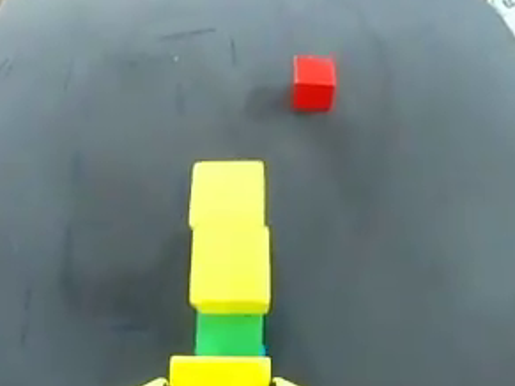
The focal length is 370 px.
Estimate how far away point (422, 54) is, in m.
0.283
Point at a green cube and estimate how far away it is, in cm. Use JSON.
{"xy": [223, 333], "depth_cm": 16.4}
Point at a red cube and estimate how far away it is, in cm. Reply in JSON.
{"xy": [314, 71], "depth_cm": 24.6}
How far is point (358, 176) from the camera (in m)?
0.248
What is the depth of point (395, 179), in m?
0.244
